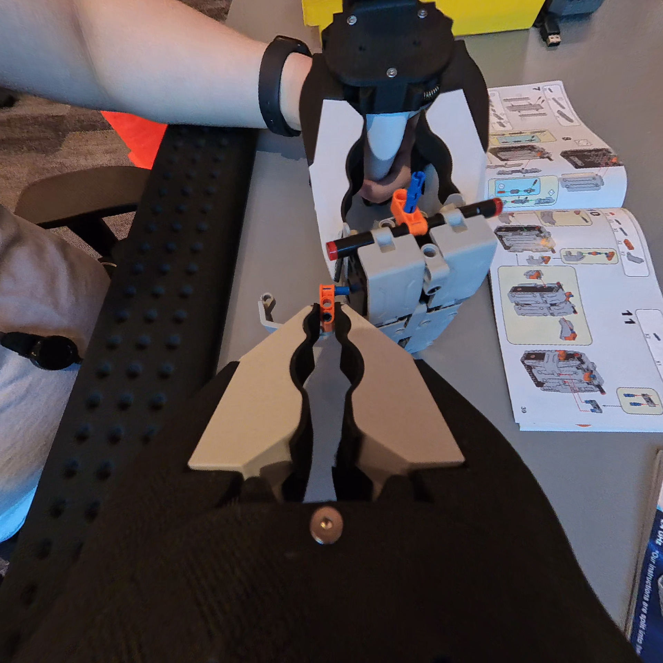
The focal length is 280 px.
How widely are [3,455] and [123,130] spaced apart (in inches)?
55.45

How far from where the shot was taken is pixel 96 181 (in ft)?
1.43

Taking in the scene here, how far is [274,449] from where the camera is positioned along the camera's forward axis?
0.07 metres

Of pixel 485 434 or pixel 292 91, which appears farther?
pixel 292 91

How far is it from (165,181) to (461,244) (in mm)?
287

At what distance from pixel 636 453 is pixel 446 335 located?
13.6 centimetres

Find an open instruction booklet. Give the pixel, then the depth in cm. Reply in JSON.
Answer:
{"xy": [574, 323], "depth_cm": 21.0}

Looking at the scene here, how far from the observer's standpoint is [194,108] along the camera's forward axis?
262 millimetres

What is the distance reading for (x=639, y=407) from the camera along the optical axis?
18.6 centimetres

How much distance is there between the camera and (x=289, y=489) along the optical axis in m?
0.18

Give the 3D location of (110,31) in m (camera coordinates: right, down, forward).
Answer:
(-0.189, -0.256, 0.238)

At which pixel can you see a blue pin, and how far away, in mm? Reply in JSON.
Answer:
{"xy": [342, 291], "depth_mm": 142}

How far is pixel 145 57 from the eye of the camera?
242 millimetres

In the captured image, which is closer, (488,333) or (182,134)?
(488,333)

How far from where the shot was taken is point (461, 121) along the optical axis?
6.00 inches

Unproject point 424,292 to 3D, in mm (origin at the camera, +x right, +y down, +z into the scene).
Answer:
(43, -18, 129)

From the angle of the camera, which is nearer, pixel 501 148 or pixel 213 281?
pixel 213 281

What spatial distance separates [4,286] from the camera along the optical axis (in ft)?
0.79

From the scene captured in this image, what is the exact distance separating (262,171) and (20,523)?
440 mm
